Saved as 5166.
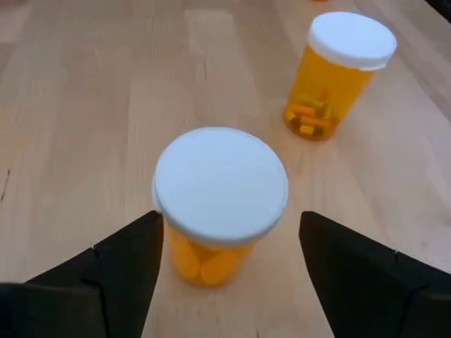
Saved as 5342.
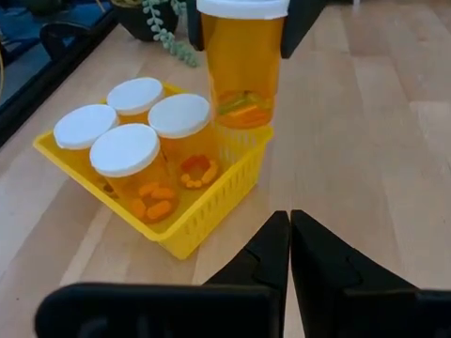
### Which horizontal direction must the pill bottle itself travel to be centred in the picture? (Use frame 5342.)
right

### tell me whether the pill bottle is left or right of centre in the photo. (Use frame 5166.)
right

